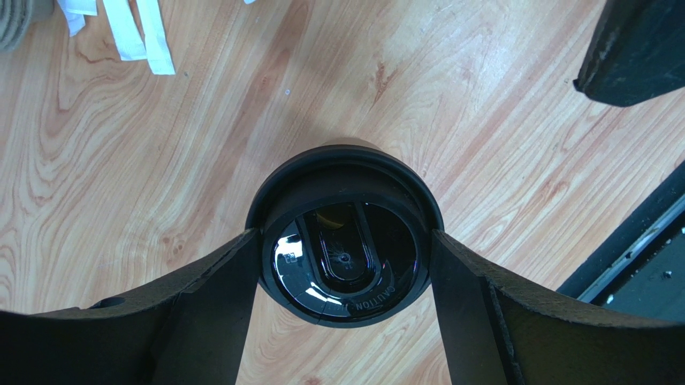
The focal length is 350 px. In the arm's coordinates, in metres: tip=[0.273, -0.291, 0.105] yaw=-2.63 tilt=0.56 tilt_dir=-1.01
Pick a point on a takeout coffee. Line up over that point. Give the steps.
Takeout coffee: at (344, 240)
Going straight down, the gripper lands at: (345, 240)
Gap right in the image ≈ 0.000 m
Gap up in the image ≈ 0.004 m
Image right, in the arm's axes = (cos(yaw), sin(yaw)) = (cos(-2.63), sin(-2.63)) = (-0.872, -0.490)
Image up, in the arm's axes = (-sin(yaw), cos(yaw)) = (0.490, -0.872)
Move = gap right · image right + gap up · image up = 0.000 · (-0.872, -0.490) + 0.004 · (0.490, -0.872) = (0.002, -0.003) m
New position = tip + move = (0.273, -0.291) + (0.002, -0.003) = (0.275, -0.294) m
Distance to move = √(0.002² + (-0.003)²) = 0.004 m
Lined up to begin with (within 0.02 m)? 0.004 < 0.02, so yes
